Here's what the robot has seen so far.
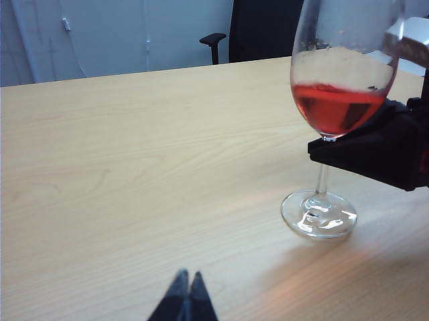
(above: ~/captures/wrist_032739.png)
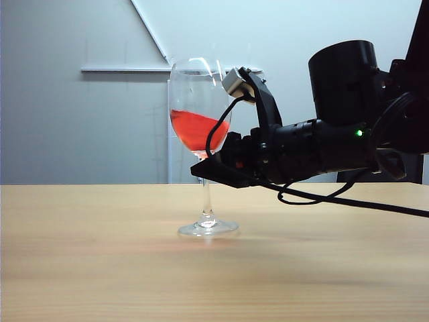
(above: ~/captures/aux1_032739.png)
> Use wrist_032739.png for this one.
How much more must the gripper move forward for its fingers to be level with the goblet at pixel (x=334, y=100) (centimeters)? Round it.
15 cm
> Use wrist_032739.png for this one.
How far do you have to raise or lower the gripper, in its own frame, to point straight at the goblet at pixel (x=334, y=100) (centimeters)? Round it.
1 cm up
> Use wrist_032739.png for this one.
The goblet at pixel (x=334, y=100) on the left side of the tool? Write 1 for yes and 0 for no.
0
